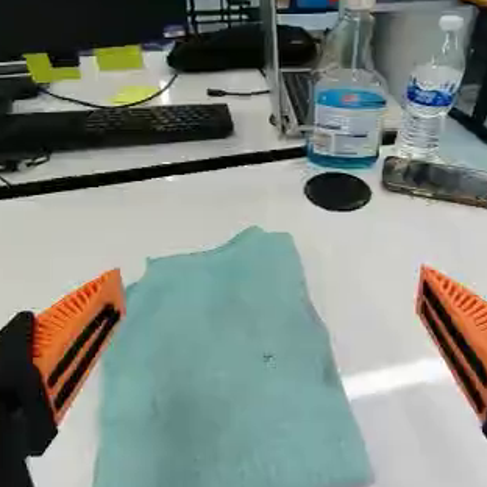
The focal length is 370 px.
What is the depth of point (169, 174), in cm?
56.7
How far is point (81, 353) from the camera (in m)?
0.144
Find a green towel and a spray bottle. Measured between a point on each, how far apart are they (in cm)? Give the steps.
Green towel: pixel (228, 431), depth ~ 25.1 cm
Spray bottle: pixel (350, 89), depth ~ 48.2 cm
Offset in the image plane ~ 32.7 cm
Depth offset = 48.2 - 25.1 = 23.1 cm
Distance = sqrt(offset in the image plane**2 + depth offset**2) = sqrt(32.7**2 + 23.1**2) = 40.0 cm
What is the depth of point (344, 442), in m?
0.249
